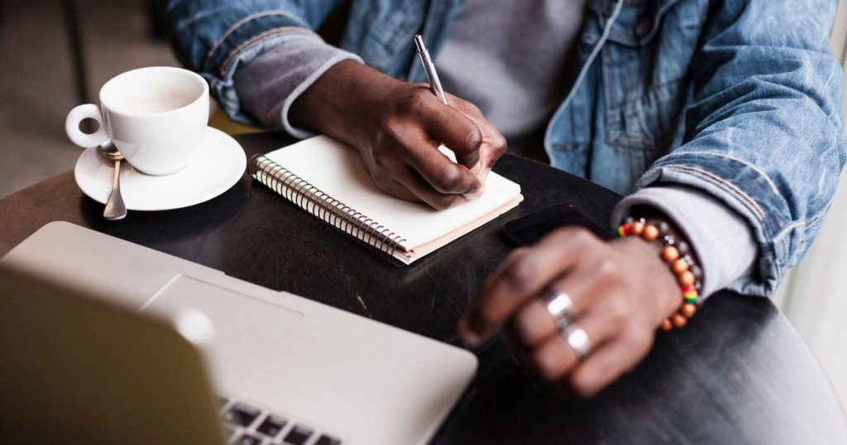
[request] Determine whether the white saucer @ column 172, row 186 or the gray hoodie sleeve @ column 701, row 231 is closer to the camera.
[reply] the gray hoodie sleeve
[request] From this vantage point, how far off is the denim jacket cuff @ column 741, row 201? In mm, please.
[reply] approximately 786mm
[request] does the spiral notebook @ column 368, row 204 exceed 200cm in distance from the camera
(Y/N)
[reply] N
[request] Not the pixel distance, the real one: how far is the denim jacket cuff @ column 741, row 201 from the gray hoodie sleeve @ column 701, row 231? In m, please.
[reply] approximately 0.049m
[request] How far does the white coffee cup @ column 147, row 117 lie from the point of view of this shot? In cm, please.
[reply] approximately 83.6cm
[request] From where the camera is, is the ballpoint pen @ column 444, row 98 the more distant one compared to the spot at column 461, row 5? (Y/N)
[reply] N
